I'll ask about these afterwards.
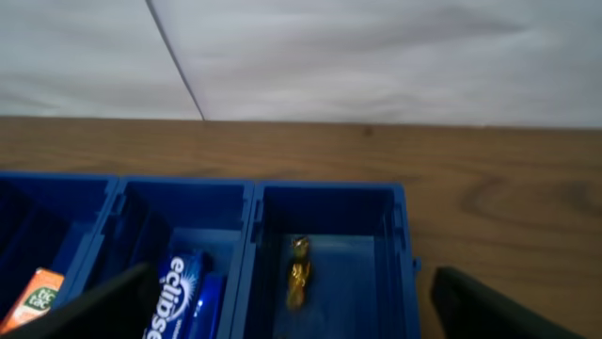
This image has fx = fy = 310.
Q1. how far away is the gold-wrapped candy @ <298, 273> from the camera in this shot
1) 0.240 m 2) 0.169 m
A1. 1) 0.240 m

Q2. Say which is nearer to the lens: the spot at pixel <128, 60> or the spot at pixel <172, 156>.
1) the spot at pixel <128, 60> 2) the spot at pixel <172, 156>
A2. 1) the spot at pixel <128, 60>

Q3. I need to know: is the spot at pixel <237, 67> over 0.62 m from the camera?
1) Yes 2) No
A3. 2) No

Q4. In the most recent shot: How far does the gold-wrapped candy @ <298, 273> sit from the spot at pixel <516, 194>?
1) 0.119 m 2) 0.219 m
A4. 2) 0.219 m

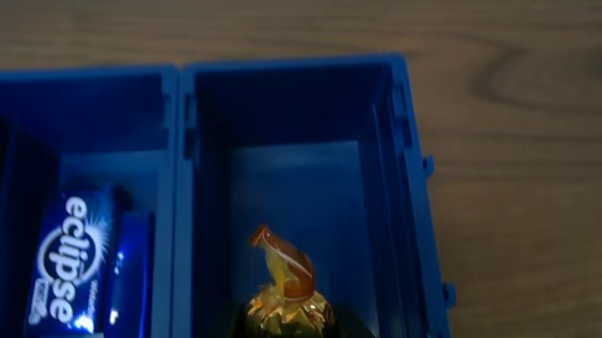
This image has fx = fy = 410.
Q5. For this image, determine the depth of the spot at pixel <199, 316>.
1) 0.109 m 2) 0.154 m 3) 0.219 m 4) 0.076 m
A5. 2) 0.154 m

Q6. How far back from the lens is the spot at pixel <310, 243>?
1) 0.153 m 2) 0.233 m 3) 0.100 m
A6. 2) 0.233 m

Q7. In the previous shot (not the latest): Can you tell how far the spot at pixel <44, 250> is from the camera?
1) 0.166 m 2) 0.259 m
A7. 2) 0.259 m

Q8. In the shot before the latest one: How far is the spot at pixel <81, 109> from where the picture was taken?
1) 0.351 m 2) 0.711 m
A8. 1) 0.351 m

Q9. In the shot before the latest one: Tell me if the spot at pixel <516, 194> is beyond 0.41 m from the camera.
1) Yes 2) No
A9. 2) No

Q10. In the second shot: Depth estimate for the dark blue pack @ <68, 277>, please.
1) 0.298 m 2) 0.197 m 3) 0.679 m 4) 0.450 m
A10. 2) 0.197 m

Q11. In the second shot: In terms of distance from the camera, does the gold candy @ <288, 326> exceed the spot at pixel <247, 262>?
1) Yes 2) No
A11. 2) No

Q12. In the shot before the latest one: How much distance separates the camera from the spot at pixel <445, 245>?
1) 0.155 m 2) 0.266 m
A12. 2) 0.266 m

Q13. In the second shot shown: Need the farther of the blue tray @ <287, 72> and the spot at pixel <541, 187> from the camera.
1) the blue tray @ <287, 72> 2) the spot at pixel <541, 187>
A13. 2) the spot at pixel <541, 187>

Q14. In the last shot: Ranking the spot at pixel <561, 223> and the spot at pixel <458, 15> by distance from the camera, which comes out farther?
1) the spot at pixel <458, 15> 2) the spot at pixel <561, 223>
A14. 1) the spot at pixel <458, 15>

